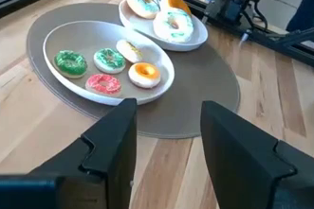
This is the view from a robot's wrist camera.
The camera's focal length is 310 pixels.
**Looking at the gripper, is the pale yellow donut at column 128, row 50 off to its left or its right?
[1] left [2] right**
1

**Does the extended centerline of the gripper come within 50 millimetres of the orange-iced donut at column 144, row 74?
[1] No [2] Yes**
1

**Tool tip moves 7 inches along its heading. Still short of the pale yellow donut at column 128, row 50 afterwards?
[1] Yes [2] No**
1

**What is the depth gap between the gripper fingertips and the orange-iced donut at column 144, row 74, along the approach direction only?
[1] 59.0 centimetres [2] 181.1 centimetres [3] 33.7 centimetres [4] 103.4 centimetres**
3

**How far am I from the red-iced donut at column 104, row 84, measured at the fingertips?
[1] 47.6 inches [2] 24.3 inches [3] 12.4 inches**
3

